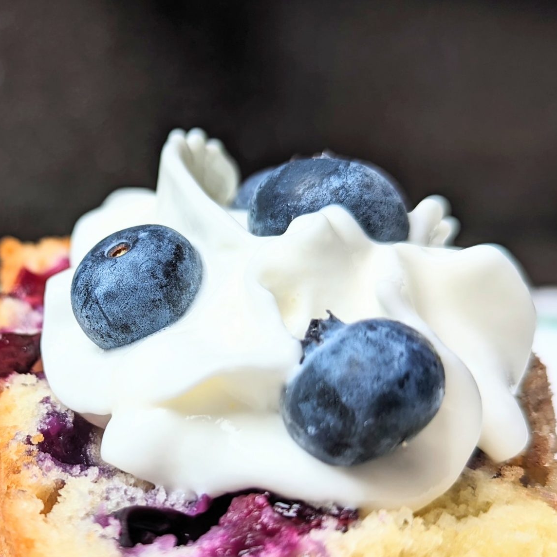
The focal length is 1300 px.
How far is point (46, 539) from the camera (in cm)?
13.0
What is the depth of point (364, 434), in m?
0.124
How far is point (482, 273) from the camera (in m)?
0.145
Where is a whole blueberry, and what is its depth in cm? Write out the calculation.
Pixel: (362, 389)
Opposite edges: (287, 429), (435, 350)
Apparent size = sqrt((435 - 287)**2 + (429 - 350)**2) = 168 px
Actual size ~ 1.6 cm
Depth = focal length * actual size / apparent size = 1300 * 1.6 / 168 = 12.4 cm
